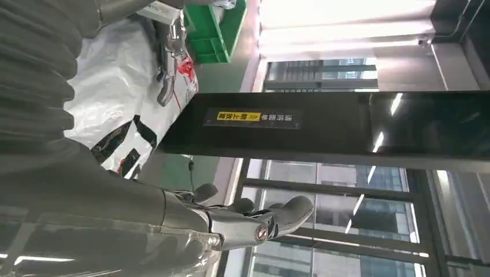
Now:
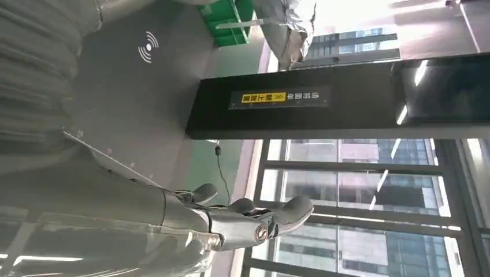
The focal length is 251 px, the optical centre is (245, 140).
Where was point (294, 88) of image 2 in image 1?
[269, 109]
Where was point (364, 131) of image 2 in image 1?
[333, 155]
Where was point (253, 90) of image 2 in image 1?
[229, 109]
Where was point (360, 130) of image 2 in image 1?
[330, 155]
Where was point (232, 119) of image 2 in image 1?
[207, 136]
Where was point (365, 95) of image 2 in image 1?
[336, 121]
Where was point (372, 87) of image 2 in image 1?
[343, 114]
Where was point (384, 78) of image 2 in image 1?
[354, 106]
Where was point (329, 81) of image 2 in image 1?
[303, 105]
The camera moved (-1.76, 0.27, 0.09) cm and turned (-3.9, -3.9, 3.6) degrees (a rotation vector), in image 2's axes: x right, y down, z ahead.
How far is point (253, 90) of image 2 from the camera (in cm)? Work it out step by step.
Match in image 1: (229, 109)
Lens distortion: small
Without the rotation = (229, 109) rotated by (3.9, 3.9, -3.6) degrees = (244, 92)
Disparity in x = 244 − 253 = -9 px, too small to triangulate
Depth by eye ≈ 48.9 cm
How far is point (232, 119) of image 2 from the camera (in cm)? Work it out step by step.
Match in image 1: (207, 136)
Lens distortion: small
Without the rotation = (207, 136) rotated by (3.9, 3.9, -3.6) degrees = (224, 121)
Disparity in x = 224 − 232 = -8 px, too small to triangulate
Depth by eye ≈ 47.5 cm
